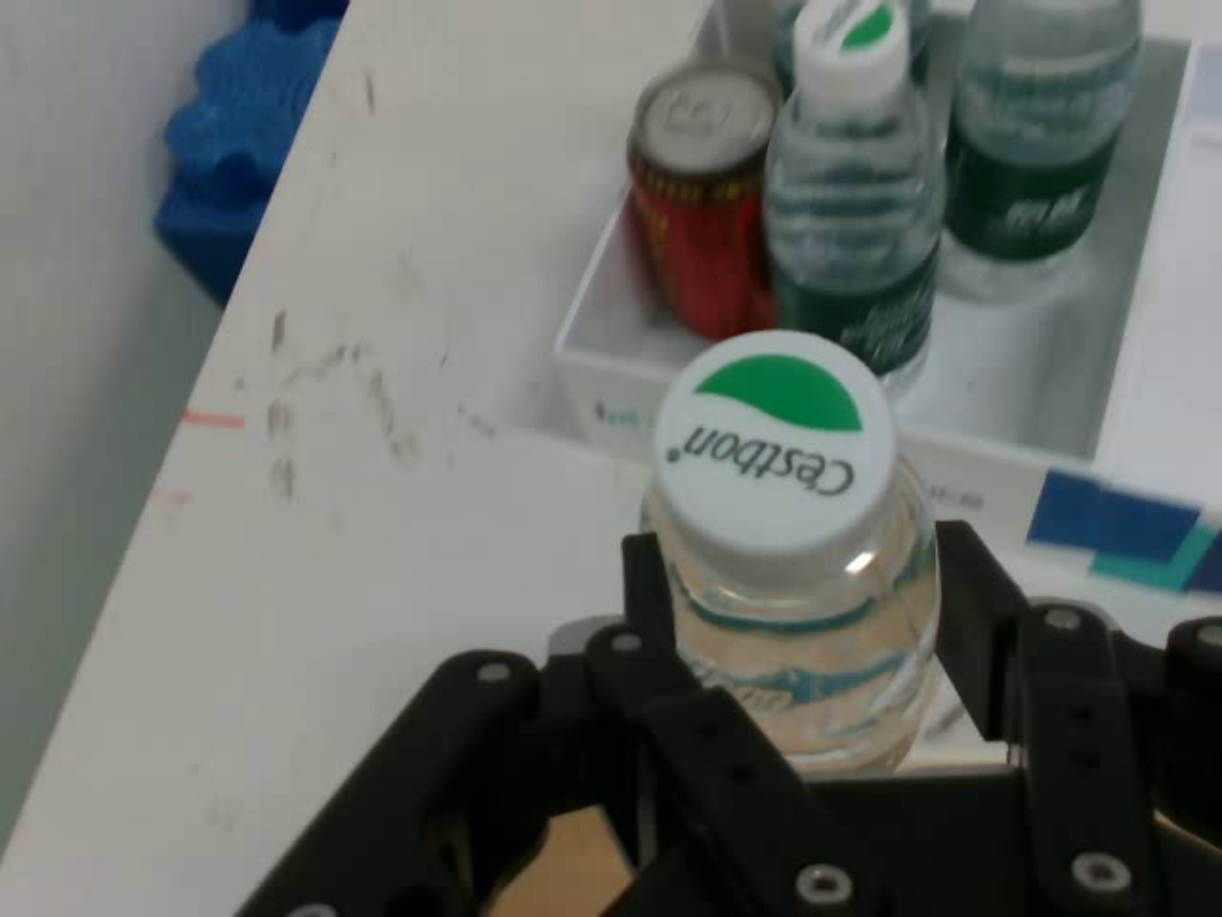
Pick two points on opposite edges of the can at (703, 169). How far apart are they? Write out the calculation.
True size: about 10.9 cm
Edges: (699, 332), (706, 61)
Apparent size = sqrt((706 - 699)^2 + (332 - 61)^2) = 271 px
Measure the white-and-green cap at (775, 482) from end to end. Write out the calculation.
True size: about 3.7 cm
Edges: (775, 331), (775, 587)
Apparent size = 587 - 331 = 256 px
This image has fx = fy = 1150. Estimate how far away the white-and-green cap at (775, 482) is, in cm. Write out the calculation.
Distance = focal length * true size / apparent size = 1150 * 3.7 / 256 = 16.6 cm
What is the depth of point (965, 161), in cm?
41.6
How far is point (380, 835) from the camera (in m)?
0.110
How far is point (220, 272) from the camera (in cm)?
73.7
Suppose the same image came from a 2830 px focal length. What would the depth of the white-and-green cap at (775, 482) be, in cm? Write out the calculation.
Distance = focal length * true size / apparent size = 2830 * 3.7 / 256 = 40.9 cm
